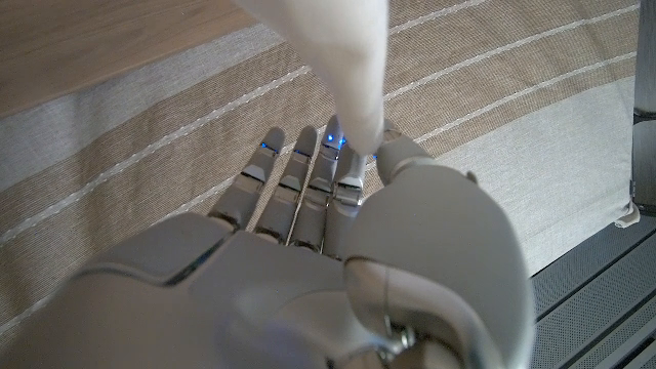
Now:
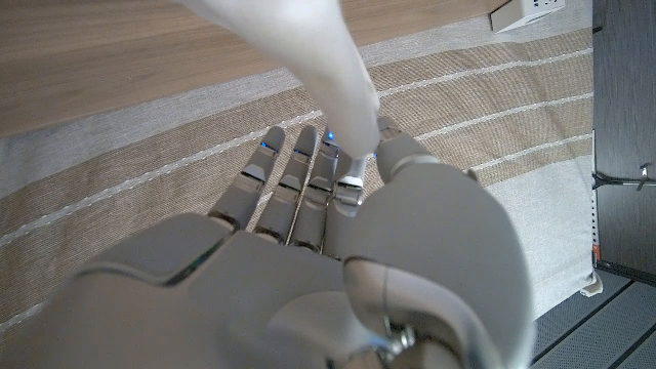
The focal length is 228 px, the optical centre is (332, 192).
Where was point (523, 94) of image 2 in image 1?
[561, 13]
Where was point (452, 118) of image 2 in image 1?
[485, 45]
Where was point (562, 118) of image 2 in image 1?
[603, 37]
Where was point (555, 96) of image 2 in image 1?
[596, 12]
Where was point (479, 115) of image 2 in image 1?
[513, 40]
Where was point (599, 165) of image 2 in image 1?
[637, 99]
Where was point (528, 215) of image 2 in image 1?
[563, 145]
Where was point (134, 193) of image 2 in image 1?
[190, 138]
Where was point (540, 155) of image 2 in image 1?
[578, 80]
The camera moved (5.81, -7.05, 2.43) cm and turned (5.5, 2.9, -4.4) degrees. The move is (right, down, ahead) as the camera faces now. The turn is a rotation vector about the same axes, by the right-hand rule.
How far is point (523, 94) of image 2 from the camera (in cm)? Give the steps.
Same point in image 1: (561, 13)
Lens distortion: small, but non-square pixels can throw off triangulation
Depth by eye ≈ 60.6 cm
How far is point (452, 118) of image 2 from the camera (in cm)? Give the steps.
Same point in image 1: (485, 45)
Lens distortion: small, but non-square pixels can throw off triangulation
Depth by eye ≈ 54.7 cm
